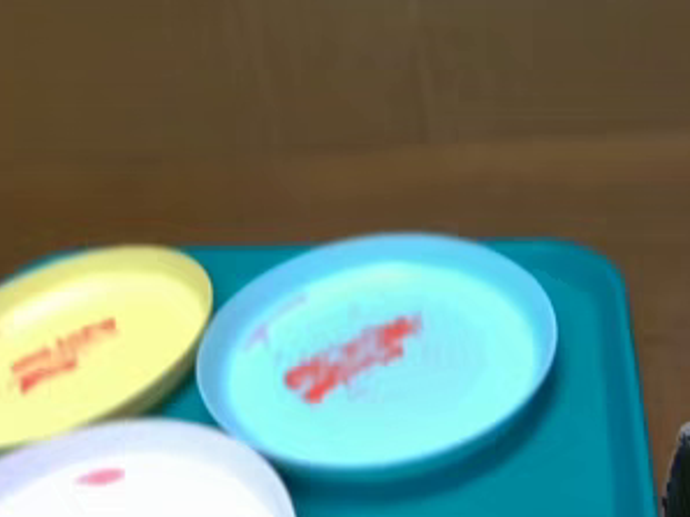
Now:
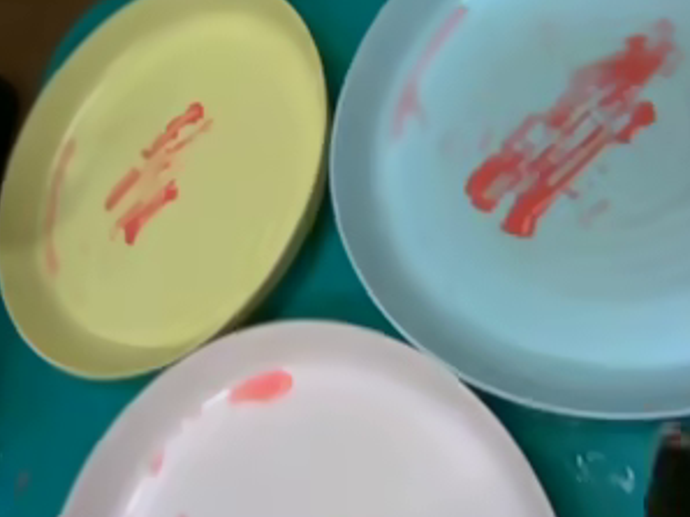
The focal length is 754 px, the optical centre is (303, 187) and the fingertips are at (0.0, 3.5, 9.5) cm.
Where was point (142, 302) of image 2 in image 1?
[17, 426]
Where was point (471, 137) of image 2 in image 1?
[294, 354]
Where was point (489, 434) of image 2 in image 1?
[271, 495]
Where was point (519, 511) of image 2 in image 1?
out of view
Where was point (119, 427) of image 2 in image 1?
out of view
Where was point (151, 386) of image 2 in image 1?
[14, 453]
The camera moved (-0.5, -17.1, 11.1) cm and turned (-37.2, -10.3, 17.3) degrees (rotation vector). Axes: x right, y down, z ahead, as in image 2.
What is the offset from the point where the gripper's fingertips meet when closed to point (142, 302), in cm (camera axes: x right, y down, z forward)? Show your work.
In image 1: (17, 426)
Lens distortion: small
With the camera's turn undone = (17, 426) rotated by (37.2, 10.3, -17.3) degrees = (174, -23)
Parallax in y = -23 - 302 = -325 px
Pixels from centre = -23 - 187 = -210 px
Depth = (focal length * move down - pixels from centre * move ahead) / parallax = (754 * (-17.1) - (-210) * 11.1) / (-325) = (-12893.4 - (-2331)) / (-325) = -10562.4 / (-325) = 32.5 cm
Right of the camera = (x - centre x) * depth / focal length = (142 - 303) * 32.5 / 754 = -6.9 cm
Down from the camera = (y - centre y) * depth / focal length = (302 - 187) * 32.5 / 754 = 5.0 cm
Offset = (right, down, depth) - fingertips = (-6.9, 5.0, 32.5) - (0.0, 3.5, 9.5) = (-6.9, 1.5, 23.0) cm
Between the fingers? no
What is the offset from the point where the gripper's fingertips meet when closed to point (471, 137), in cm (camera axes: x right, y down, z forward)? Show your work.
In image 1: (294, 354)
Lens distortion: small
With the camera's turn undone = (294, 354) rotated by (37.2, 10.3, -17.3) degrees = (412, -183)
Parallax in y = -183 - 137 = -320 px
Pixels from centre = -183 - 187 = -370 px
Depth = (focal length * move down - pixels from centre * move ahead) / parallax = (754 * (-17.1) - (-370) * 11.1) / (-320) = (-12893.4 - (-4107)) / (-320) = -8786.4 / (-320) = 27.5 cm
Right of the camera = (x - centre x) * depth / focal length = (471 - 303) * 27.5 / 754 = 6.1 cm
Down from the camera = (y - centre y) * depth / focal length = (137 - 187) * 27.5 / 754 = -1.8 cm
Offset = (right, down, depth) - fingertips = (6.1, -1.8, 27.5) - (0.0, 3.5, 9.5) = (6.1, -5.3, 18.0) cm
Between the fingers? no
